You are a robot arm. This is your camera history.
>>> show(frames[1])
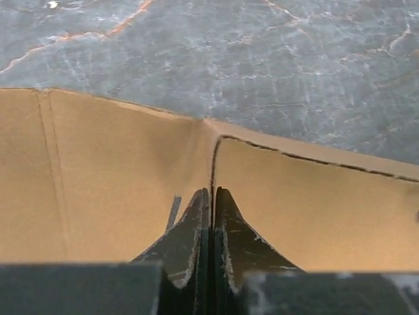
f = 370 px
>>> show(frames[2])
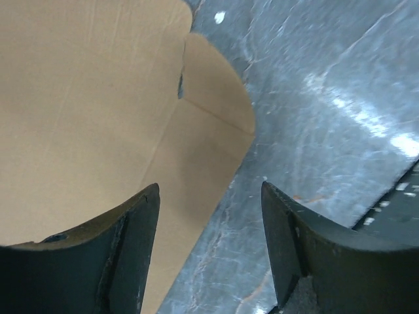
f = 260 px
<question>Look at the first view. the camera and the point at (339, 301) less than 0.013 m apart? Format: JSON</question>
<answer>{"result": false}</answer>
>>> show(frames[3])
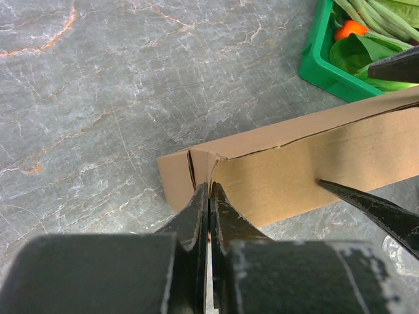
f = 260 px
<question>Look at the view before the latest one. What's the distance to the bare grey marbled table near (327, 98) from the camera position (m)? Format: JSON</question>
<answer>{"result_m": 0.158}</answer>
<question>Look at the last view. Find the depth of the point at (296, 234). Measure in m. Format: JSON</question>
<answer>{"result_m": 0.376}</answer>
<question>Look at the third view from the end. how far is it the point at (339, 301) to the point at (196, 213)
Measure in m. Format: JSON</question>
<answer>{"result_m": 0.088}</answer>
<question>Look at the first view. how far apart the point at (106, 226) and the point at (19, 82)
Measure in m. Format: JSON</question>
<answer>{"result_m": 0.169}</answer>
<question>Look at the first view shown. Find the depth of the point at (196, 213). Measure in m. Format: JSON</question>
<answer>{"result_m": 0.118}</answer>
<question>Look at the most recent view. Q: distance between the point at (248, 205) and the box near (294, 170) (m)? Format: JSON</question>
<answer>{"result_m": 0.041}</answer>
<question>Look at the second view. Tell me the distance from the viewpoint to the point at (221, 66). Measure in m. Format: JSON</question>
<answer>{"result_m": 0.171}</answer>
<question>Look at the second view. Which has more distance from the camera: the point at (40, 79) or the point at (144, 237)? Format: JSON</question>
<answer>{"result": "point at (40, 79)"}</answer>
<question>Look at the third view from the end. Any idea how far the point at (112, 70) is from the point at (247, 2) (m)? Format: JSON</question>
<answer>{"result_m": 0.160}</answer>
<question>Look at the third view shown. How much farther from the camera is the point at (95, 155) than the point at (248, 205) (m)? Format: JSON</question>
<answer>{"result_m": 0.148}</answer>
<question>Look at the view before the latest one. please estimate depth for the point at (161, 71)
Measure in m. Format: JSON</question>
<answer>{"result_m": 0.181}</answer>
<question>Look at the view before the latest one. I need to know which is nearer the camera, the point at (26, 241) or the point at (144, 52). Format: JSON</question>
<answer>{"result": "point at (144, 52)"}</answer>
